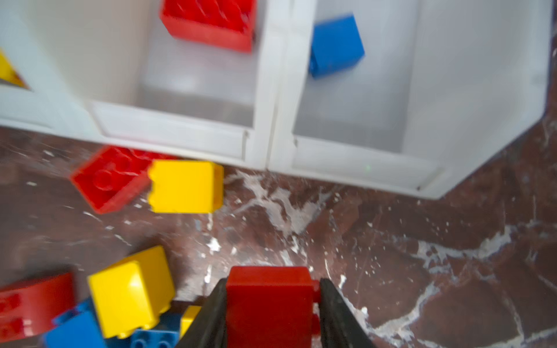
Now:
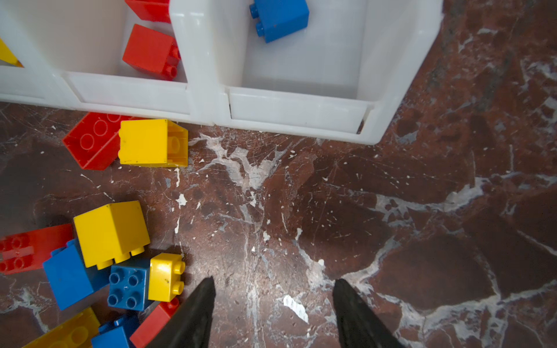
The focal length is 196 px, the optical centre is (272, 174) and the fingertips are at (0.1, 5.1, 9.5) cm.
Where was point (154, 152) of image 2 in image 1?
[196, 200]
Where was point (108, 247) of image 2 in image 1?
[135, 312]
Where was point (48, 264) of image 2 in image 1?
[51, 336]
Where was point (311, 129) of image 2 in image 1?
[370, 182]
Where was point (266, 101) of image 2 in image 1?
[335, 154]
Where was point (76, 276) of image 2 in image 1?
[89, 346]
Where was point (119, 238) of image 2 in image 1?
[149, 301]
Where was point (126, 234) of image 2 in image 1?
[155, 293]
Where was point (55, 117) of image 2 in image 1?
[52, 141]
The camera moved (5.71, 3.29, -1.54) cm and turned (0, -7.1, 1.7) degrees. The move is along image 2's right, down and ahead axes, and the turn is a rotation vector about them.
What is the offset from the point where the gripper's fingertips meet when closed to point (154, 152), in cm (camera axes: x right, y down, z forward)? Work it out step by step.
Same point in image 1: (196, 200)
Lens distortion: small
Corrected for the turn = (196, 200) rotated by (0, 7.1, -1.7) degrees = (224, 201)
Parallax in x = 224 - 154 = 70 px
Pixels from centre = 224 - 272 = -48 px
Depth = (focal length · move right - pixels from centre · move ahead) / parallax = (196 · 5.71 - (-48) · (-1.54)) / 70 = (1119.16 - 73.92) / 70 = 1045.24 / 70 = 14.9 cm
Right of the camera = (x - centre x) · depth / focal length = (154 - 272) · 14.9 / 196 = -9.0 cm
Down from the camera = (y - centre y) · depth / focal length = (152 - 174) · 14.9 / 196 = -1.7 cm
From the fingertips = (right, down, depth) - fingertips = (-9.0, -1.7, 14.9) - (0.1, 5.1, 9.5) = (-9.1, -6.8, 5.4) cm
Would closing now pinch that exact spot? no
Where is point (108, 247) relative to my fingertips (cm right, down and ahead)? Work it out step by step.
Same point in image 1: (135, 312)
Lens distortion: small
Corrected for the turn = (135, 312) rotated by (0, 7.1, -1.7) degrees = (172, 305)
Parallax in x = 172 - 108 = 64 px
Pixels from centre = 172 - 272 = -100 px
Depth = (focal length · move right - pixels from centre · move ahead) / parallax = (196 · 5.71 - (-100) · (-1.54)) / 64 = (1119.16 - 154) / 64 = 965.16 / 64 = 15.1 cm
Right of the camera ≈ -12.7 cm
Down from the camera ≈ 5.2 cm
From the fingertips = (right, down, depth) - fingertips = (-12.7, 5.2, 15.1) - (0.1, 5.1, 9.5) = (-12.8, 0.1, 5.6) cm
Would closing now pinch that exact spot? no
